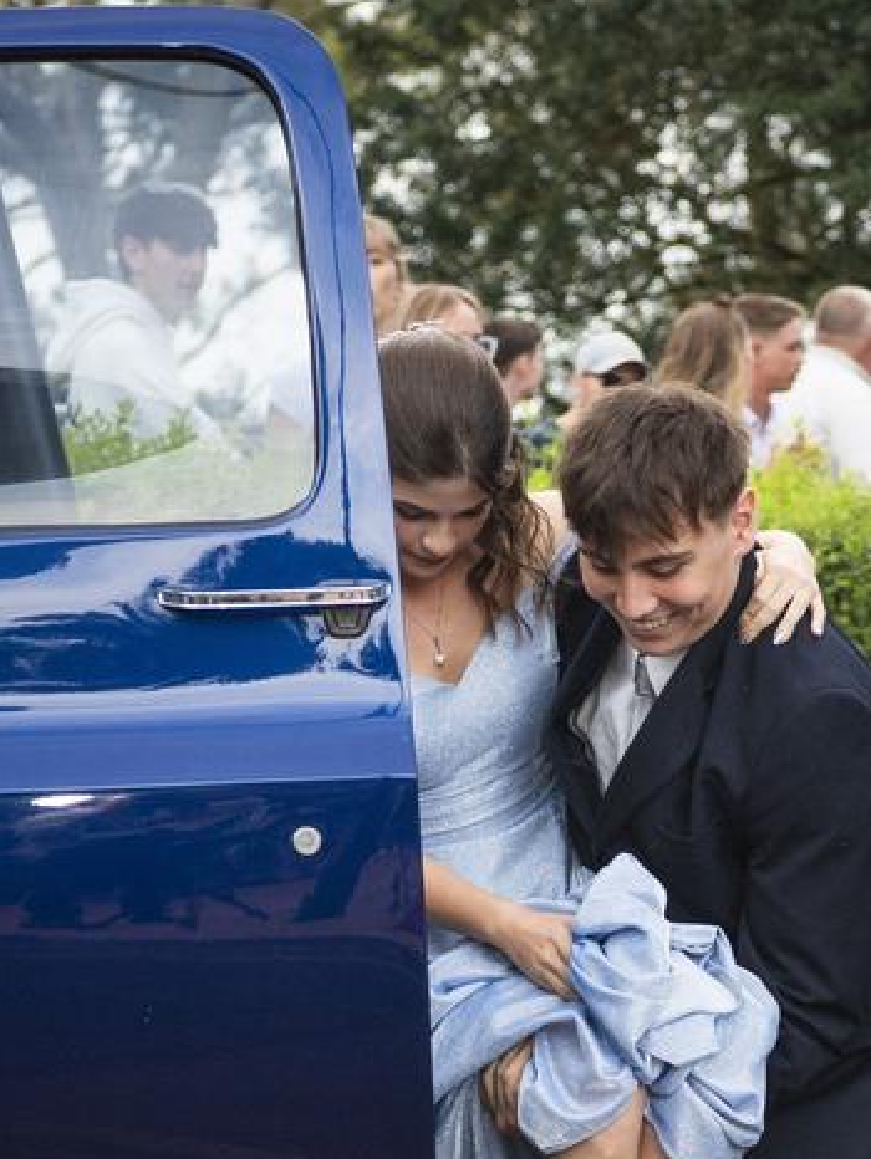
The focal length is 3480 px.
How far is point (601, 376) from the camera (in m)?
9.758
